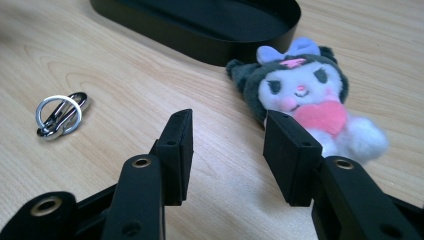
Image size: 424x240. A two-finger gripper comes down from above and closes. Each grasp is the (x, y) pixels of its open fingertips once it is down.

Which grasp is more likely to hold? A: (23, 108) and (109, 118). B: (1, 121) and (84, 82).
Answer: A

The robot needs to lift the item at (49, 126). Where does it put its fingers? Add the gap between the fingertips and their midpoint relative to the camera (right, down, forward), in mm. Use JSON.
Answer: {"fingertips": [[19, 149], [103, 89]], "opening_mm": 73, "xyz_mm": [-116, -3, 172]}

